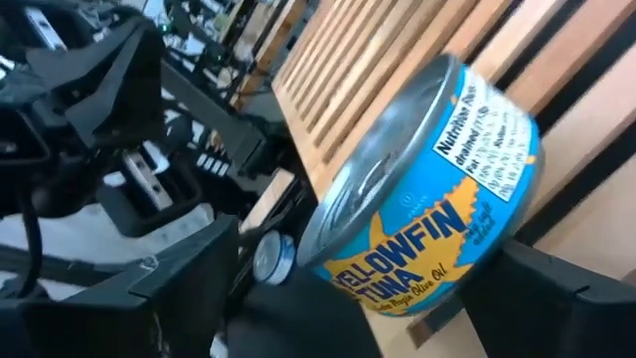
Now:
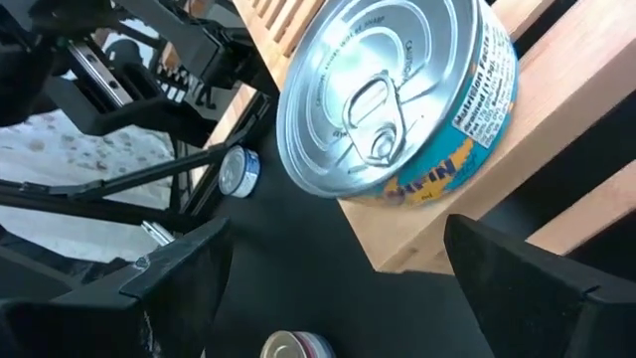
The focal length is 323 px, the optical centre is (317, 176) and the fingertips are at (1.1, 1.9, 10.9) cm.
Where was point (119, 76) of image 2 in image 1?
[163, 177]
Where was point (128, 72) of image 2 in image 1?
[171, 173]
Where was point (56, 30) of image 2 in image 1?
[113, 144]
